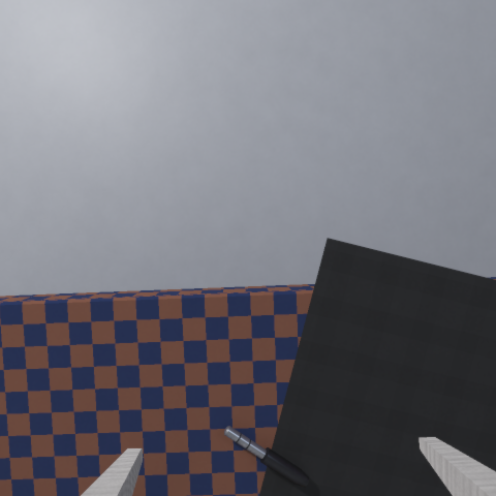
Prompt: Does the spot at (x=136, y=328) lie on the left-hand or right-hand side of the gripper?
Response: From what I can see, left.

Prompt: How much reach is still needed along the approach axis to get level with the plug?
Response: 11.2 cm forward.

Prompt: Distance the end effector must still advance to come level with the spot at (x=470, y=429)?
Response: About 12.1 cm, forward only.

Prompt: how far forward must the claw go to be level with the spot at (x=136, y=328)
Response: 12.3 cm in the pointing direction.

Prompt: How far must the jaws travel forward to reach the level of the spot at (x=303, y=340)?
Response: That'd be 12.2 cm.

